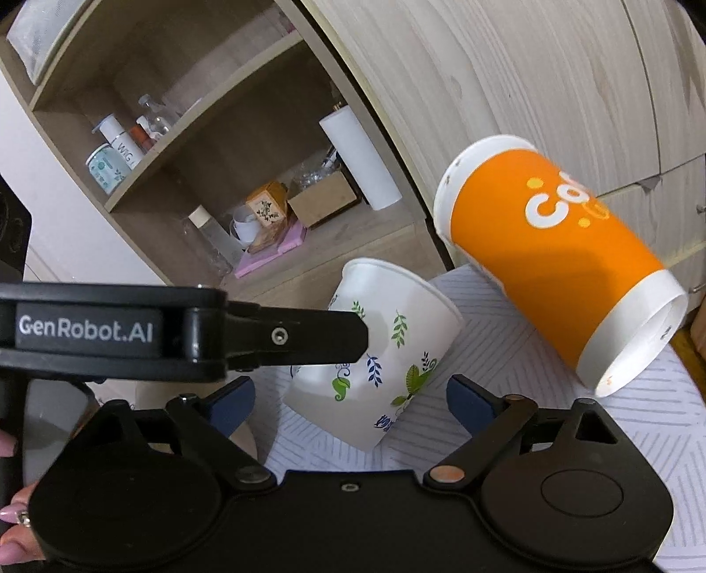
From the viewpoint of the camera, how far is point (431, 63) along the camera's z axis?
0.269m

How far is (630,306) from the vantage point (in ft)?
0.261

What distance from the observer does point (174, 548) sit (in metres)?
0.033

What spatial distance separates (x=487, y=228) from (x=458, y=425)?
0.095 meters

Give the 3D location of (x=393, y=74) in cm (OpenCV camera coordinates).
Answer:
(4.5, -24.3, 28.2)

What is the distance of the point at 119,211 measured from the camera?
49.0 cm

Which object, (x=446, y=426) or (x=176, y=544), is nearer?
(x=176, y=544)

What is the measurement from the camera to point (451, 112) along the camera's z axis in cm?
30.5

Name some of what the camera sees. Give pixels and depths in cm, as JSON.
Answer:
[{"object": "orange cup", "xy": [561, 273], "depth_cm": 10.7}, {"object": "cloth", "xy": [494, 344], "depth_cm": 16.3}]

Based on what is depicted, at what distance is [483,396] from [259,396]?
0.579ft

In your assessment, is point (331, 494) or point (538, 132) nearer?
point (331, 494)

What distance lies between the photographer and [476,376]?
15.6 centimetres

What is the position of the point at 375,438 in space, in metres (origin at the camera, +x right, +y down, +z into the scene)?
(0.011, 0.061, 0.141)

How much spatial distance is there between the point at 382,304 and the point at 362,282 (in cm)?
1.5

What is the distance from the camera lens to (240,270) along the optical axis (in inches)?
25.22

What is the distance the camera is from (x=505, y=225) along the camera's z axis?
0.133 m

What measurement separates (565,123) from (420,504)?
0.428 metres

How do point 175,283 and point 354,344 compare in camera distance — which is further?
point 175,283
